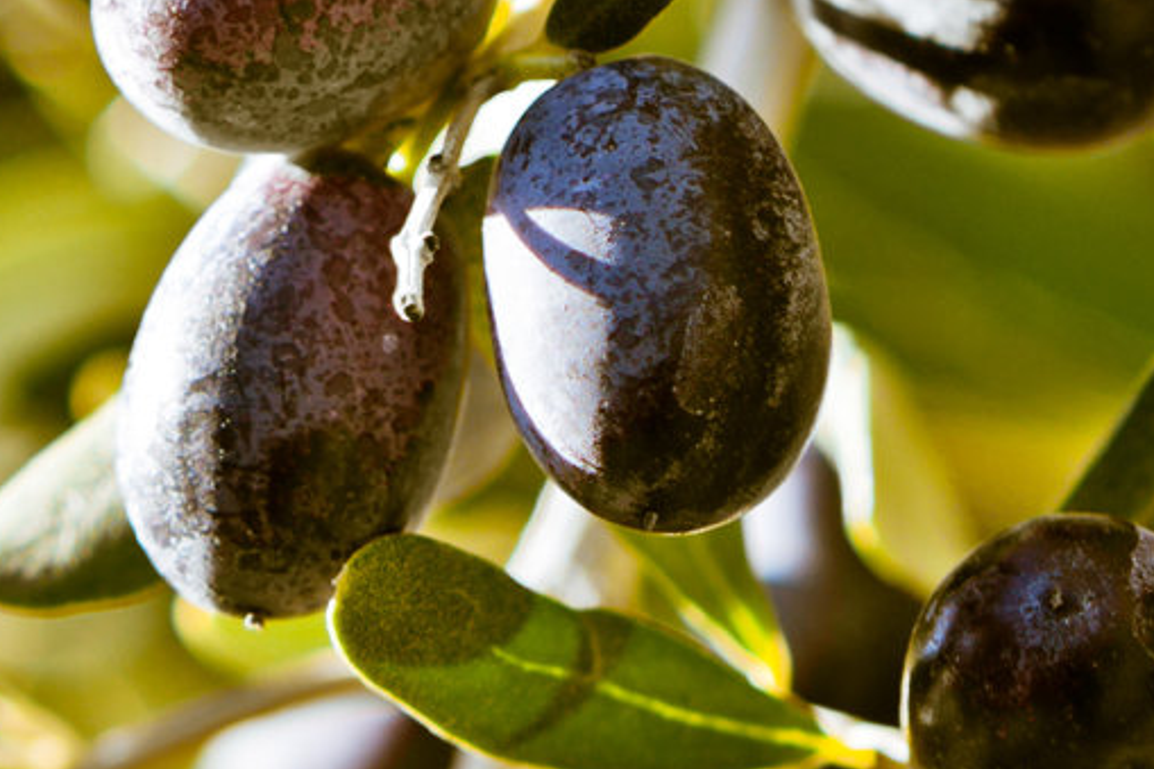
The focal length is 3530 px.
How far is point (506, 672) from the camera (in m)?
0.15
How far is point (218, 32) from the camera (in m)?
0.14
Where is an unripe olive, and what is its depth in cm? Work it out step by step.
Position in the image: (654, 296)
Edges: (620, 64), (692, 525)
Apparent span = √((692 - 620)² + (525 - 64)²) = 467 px
Real span ≈ 1.8 cm
Distance = focal length · real span / apparent span = 3530 · 1.8 / 467 = 13.6 cm
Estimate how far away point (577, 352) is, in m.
0.14
